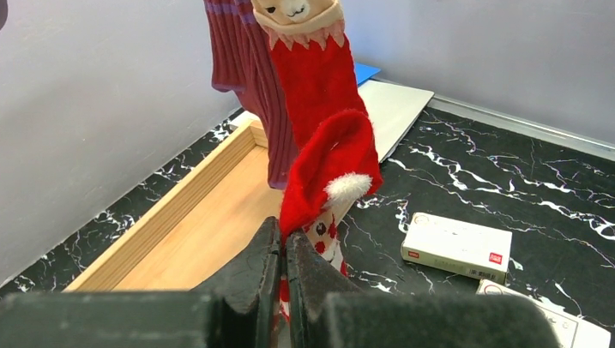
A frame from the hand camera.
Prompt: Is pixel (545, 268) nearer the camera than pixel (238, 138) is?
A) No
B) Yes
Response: B)

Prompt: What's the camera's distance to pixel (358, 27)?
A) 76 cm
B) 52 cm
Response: A)

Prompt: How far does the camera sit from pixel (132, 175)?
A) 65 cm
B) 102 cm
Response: A)

